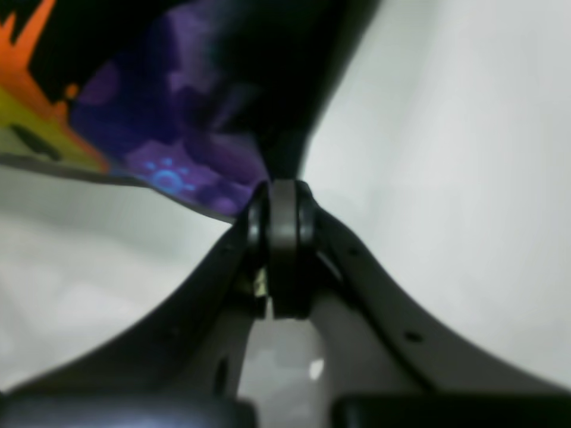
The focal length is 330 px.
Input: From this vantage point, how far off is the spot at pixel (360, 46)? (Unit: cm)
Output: approx. 16.5 centimeters
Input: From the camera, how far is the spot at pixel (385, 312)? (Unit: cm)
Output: approx. 6.3 centimeters
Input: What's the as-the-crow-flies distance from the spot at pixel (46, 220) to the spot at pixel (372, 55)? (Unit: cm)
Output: approx. 19.1 centimeters
